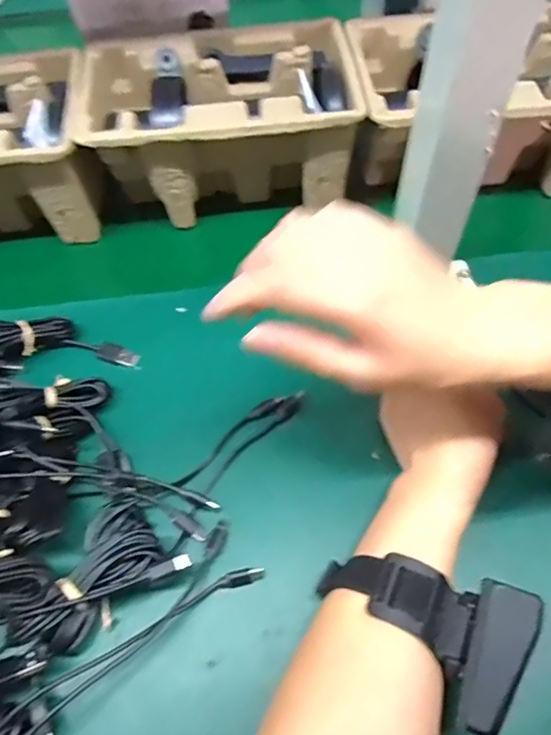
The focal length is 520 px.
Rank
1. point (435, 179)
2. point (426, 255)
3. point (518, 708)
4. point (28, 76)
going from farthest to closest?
point (28, 76) > point (518, 708) > point (435, 179) > point (426, 255)

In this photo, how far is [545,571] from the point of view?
15.73 inches

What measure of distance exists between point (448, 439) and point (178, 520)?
0.585 feet

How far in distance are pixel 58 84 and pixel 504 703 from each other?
0.544 m

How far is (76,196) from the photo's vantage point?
45.0 cm

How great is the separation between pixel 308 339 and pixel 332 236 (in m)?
0.053

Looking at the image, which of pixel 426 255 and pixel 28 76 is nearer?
pixel 426 255

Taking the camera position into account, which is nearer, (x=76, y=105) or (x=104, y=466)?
(x=104, y=466)

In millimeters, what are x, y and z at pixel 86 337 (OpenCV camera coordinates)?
(-154, -24, 423)

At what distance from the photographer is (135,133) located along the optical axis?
396mm

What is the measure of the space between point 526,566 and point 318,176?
365mm

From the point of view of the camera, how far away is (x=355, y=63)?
0.437 meters

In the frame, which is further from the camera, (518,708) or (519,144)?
(519,144)

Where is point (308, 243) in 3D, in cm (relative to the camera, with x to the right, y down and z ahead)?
(1.5, -5.9, 24.6)

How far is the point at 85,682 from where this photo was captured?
29.9cm

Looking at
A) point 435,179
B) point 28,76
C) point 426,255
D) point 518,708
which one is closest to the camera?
point 426,255

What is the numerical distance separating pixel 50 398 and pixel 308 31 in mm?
390

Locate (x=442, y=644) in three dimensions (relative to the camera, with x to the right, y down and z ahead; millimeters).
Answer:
(84, 139, 261)

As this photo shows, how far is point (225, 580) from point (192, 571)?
2.2cm

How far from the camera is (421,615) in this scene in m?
0.259

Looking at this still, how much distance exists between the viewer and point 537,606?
0.268 m

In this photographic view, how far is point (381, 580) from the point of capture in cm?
27.3

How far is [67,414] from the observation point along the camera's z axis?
0.366 meters
